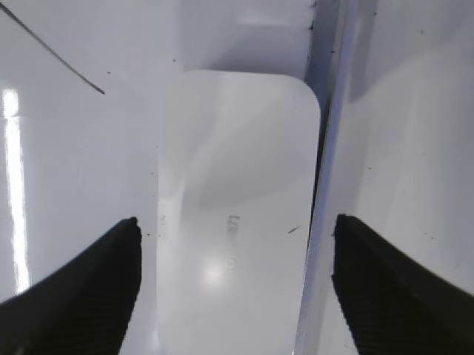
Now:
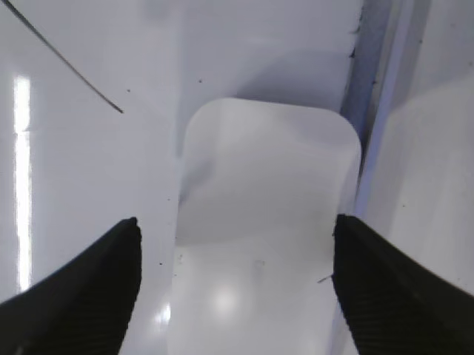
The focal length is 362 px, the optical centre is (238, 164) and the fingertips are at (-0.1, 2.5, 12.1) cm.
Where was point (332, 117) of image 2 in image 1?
[296, 85]
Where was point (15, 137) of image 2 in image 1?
[5, 122]
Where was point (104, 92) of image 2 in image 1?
[86, 75]
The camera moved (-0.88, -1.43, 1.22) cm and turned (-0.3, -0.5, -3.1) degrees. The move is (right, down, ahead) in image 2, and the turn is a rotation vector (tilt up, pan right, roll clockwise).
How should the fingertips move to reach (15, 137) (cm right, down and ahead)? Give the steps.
Same point in image 1: (5, 122)
Lens distortion: small
Corrected for the turn = (5, 122) rotated by (0.3, 0.5, 3.1) degrees = (12, 108)
Shift in y = 108 - 137 = -29 px
Pixels from centre = 108 - 164 = -56 px
Depth = (focal length × move down - pixels from centre × move ahead) / shift = (362 × (-1.43) - (-56) × 1.22) / (-29) = (-517.66 - (-68.32)) / (-29) = -449.34 / (-29) = 15.5 cm
Right of the camera = (x - centre x) × depth / focal length = (15 - 238) × 15.5 / 362 = -9.5 cm
Down from the camera = (y - centre y) × depth / focal length = (137 - 164) × 15.5 / 362 = -1.2 cm
Offset = (right, down, depth) - fingertips = (-9.5, -1.2, 15.5) - (-0.1, 2.5, 12.1) = (-9.4, -3.7, 3.4) cm
Between the fingers? no
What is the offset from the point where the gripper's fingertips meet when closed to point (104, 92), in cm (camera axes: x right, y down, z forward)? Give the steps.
Same point in image 1: (86, 75)
Lens distortion: small
Corrected for the turn = (86, 75) rotated by (0.3, 0.5, 3.1) degrees = (95, 65)
Shift in y = 65 - 92 = -27 px
Pixels from centre = 65 - 164 = -99 px
Depth = (focal length × move down - pixels from centre × move ahead) / shift = (362 × (-1.43) - (-99) × 1.22) / (-27) = (-517.66 - (-120.78)) / (-27) = -396.88 / (-27) = 14.7 cm
Right of the camera = (x - centre x) × depth / focal length = (104 - 238) × 14.7 / 362 = -5.4 cm
Down from the camera = (y - centre y) × depth / focal length = (92 - 164) × 14.7 / 362 = -2.9 cm
Offset = (right, down, depth) - fingertips = (-5.4, -2.9, 14.7) - (-0.1, 2.5, 12.1) = (-5.3, -5.4, 2.6) cm
Between the fingers? no
